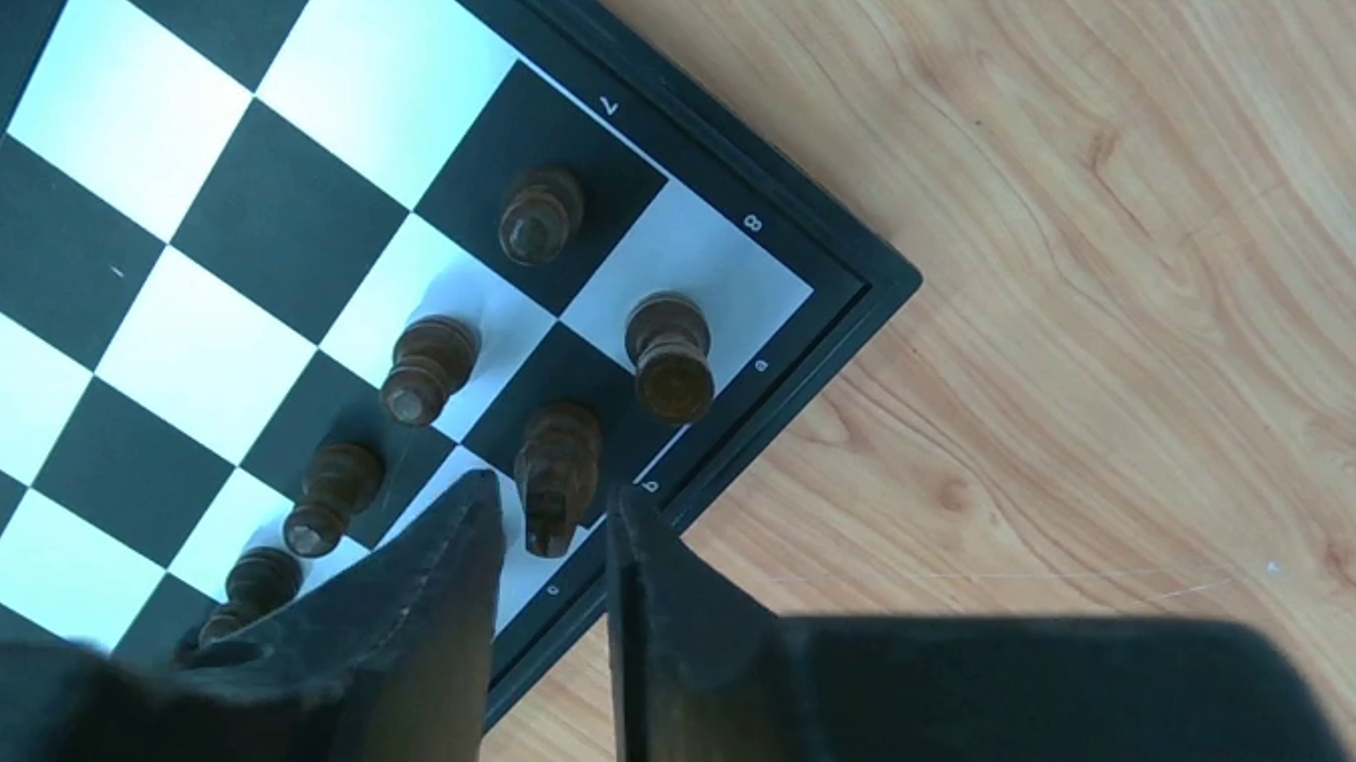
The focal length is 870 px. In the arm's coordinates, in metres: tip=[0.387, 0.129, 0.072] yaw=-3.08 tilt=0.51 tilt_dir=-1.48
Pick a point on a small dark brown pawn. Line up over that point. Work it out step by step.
Small dark brown pawn: pixel (345, 472)
Where the gripper would land: (555, 448)
Error right in the picture ≈ -0.045 m
Error up in the picture ≈ -0.010 m
Picture right, in the arm's axes = (cos(yaw), sin(yaw)) = (cos(-3.08), sin(-3.08)) = (-0.998, -0.062)
Picture up, in the arm's axes = (-sin(yaw), cos(yaw)) = (0.062, -0.998)
Move = error right × picture right + error up × picture up = -0.045 × (-0.998, -0.062) + (-0.010) × (0.062, -0.998) = (0.044, 0.013) m
Goal = tip + move = (0.387, 0.129) + (0.044, 0.013) = (0.431, 0.142) m
Distance to move = √(0.044² + 0.013²) = 0.046 m
Lined up already (within 0.02 m)? 0.046 ≥ 0.02, so no
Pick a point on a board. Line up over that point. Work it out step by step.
Board: pixel (138, 140)
Where the gripper would land: (555, 448)
Error right in the picture ≈ -0.080 m
Error up in the picture ≈ 0.057 m
Picture right, in the arm's axes = (cos(yaw), sin(yaw)) = (cos(-3.08), sin(-3.08)) = (-0.998, -0.062)
Picture up, in the arm's axes = (-sin(yaw), cos(yaw)) = (0.062, -0.998)
Move = error right × picture right + error up × picture up = -0.080 × (-0.998, -0.062) + 0.057 × (0.062, -0.998) = (0.083, -0.052) m
Goal = tip + move = (0.387, 0.129) + (0.083, -0.052) = (0.470, 0.077) m
Distance to move = √(0.083² + (-0.052)²) = 0.098 m
Lined up already (within 0.02 m)? 0.098 ≥ 0.02, so no
